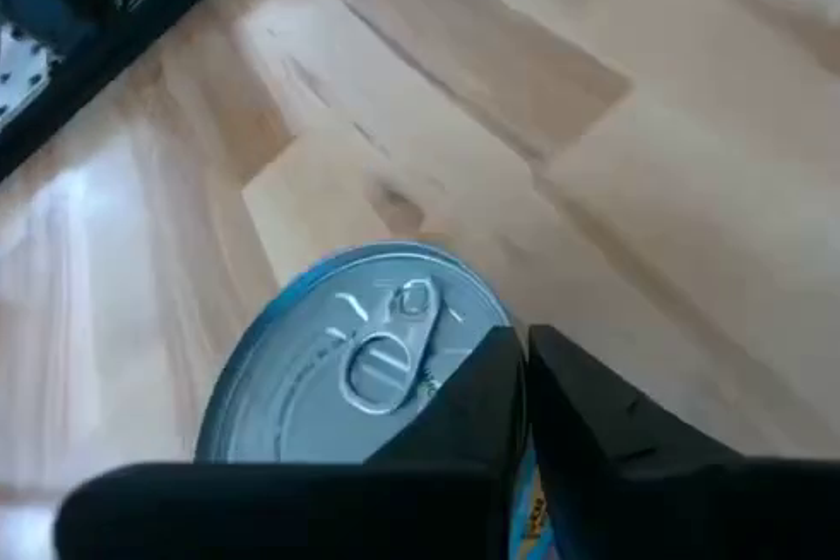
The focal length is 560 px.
Estimate how far the silver-lidded tuna tin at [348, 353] sits to the left or right of the gripper tips. Use a full sentence.
Compared with the fingertips, the silver-lidded tuna tin sits off to the side by 0.042 m to the left.
how far do I still have to push forward to be even with the silver-lidded tuna tin
Use a full sentence.
Measured along the approach axis, the fingertips are short of the silver-lidded tuna tin by 0.024 m.
